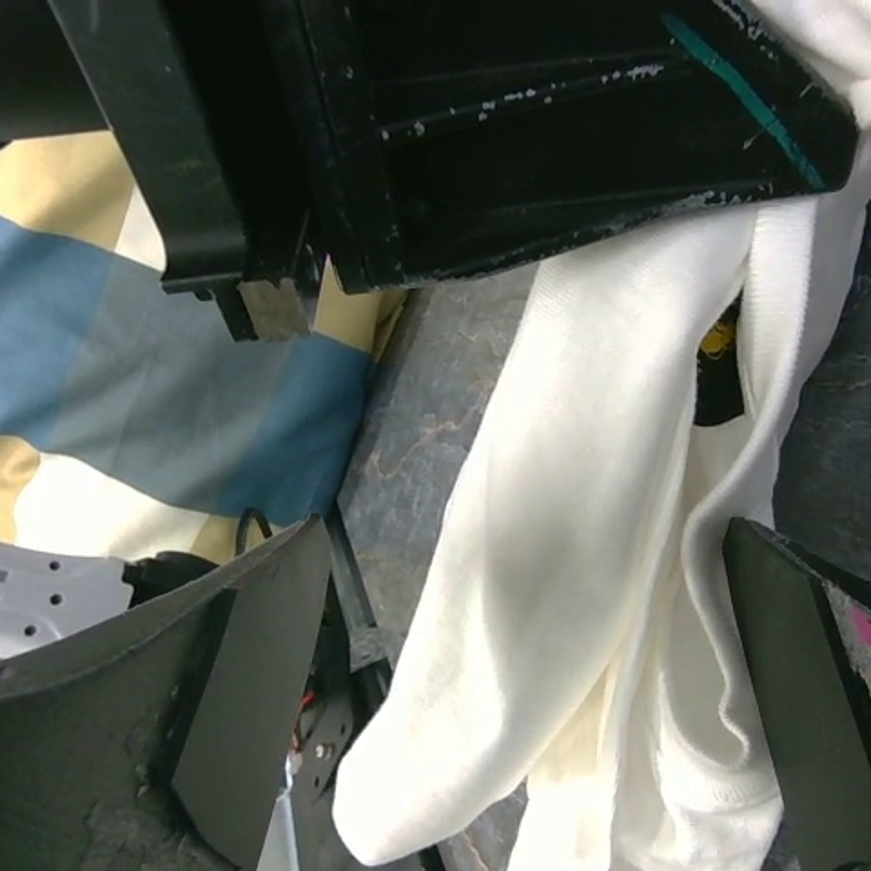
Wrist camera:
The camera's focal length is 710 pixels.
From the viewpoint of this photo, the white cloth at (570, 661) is 149 mm away.
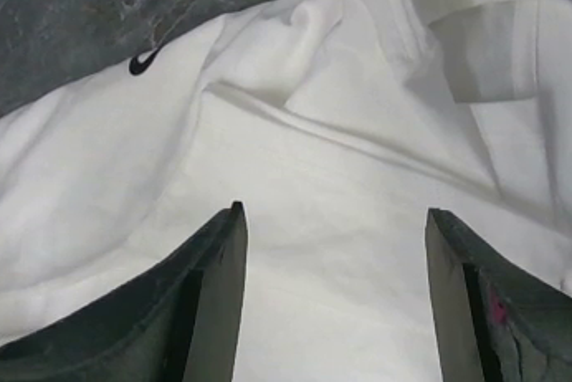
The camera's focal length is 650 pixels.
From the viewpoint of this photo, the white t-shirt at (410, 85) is 263 mm away.
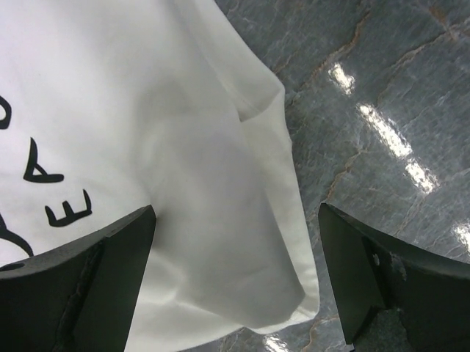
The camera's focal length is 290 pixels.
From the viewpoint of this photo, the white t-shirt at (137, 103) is 152 mm away.
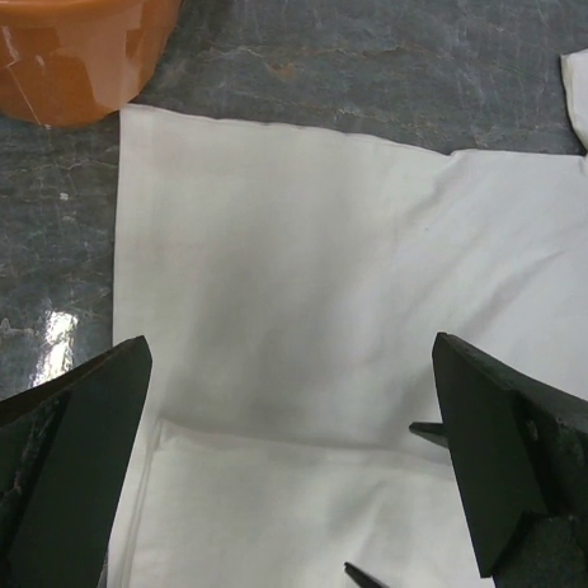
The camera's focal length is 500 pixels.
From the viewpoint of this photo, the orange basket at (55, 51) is 191 mm away.
